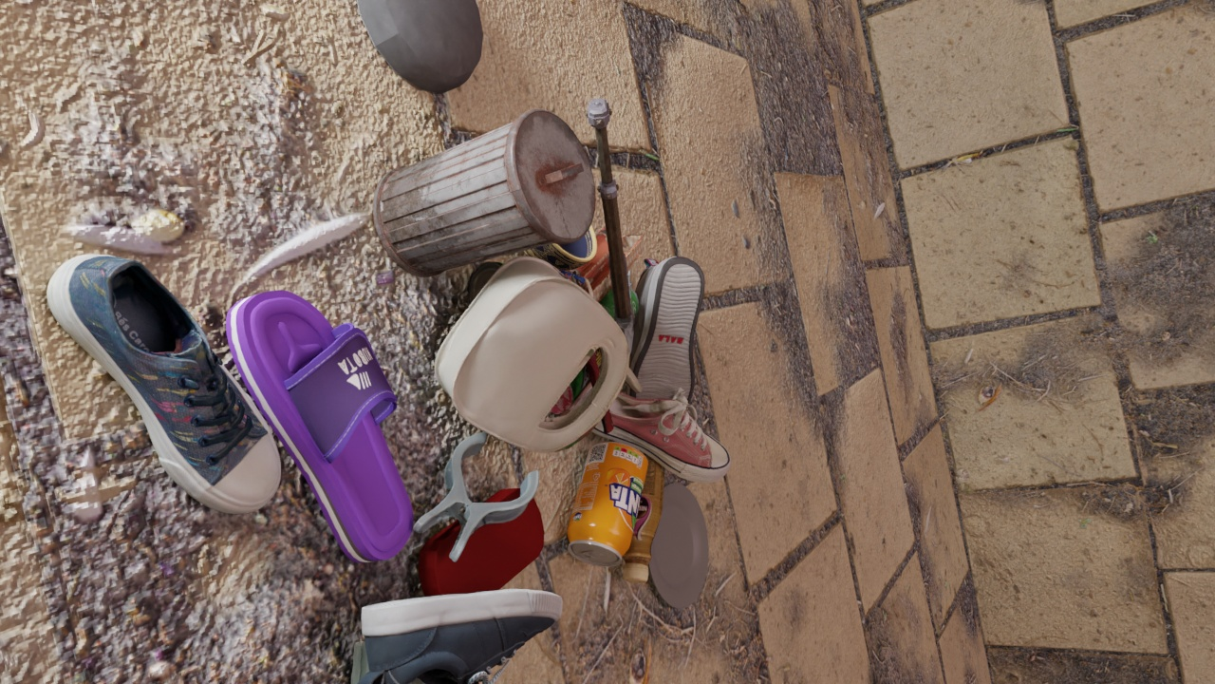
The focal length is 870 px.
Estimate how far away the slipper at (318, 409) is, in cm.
77.0
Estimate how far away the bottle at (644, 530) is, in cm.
116.1
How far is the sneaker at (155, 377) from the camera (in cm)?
66.2
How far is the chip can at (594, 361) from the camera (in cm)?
110.5
